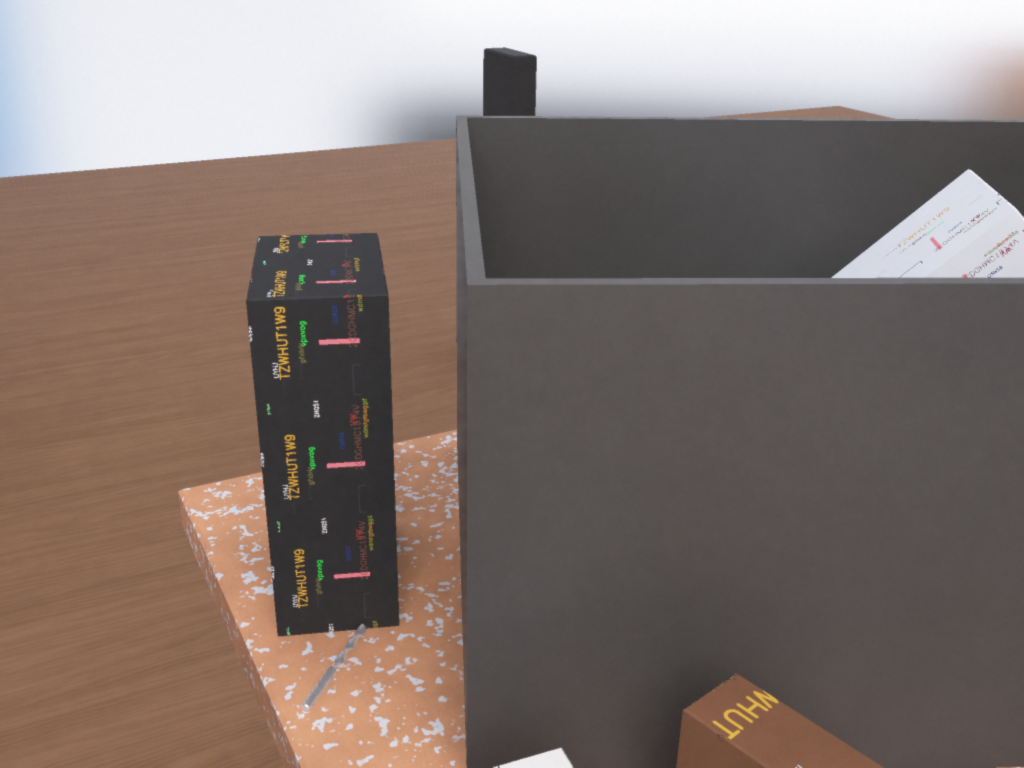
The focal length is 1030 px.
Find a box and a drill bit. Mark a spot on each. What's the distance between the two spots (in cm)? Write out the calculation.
Box: pixel (325, 429), depth ≈ 47.2 cm
Drill bit: pixel (331, 671), depth ≈ 48.7 cm
Difference in the image plane ≈ 11.5 cm
Depth difference = 48.7 - 47.2 = 1.5 cm
Total distance = √(difference in the image plane² + depth difference²) = √(11.5² + 1.5²) = 11.6 cm
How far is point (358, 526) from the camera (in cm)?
49.6
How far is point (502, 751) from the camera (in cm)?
42.4
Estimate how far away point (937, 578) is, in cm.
40.1
